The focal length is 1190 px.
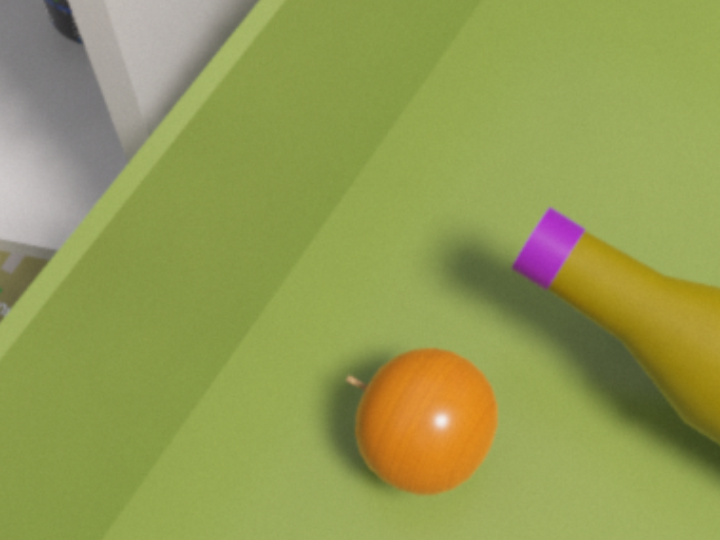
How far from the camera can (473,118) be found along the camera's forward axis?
60.3cm

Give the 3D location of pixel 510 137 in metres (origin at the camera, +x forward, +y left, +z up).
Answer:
(0.597, -0.075, 0.066)

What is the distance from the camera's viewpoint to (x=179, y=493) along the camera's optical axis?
1.690 feet

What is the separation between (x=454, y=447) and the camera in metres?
0.467

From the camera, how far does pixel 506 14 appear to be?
0.633 meters

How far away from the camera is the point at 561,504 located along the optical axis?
1.664 feet

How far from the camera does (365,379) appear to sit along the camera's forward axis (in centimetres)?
53.8

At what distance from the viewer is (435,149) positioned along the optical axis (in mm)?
595

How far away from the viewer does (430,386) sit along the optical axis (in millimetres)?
470

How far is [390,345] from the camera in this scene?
0.545 m
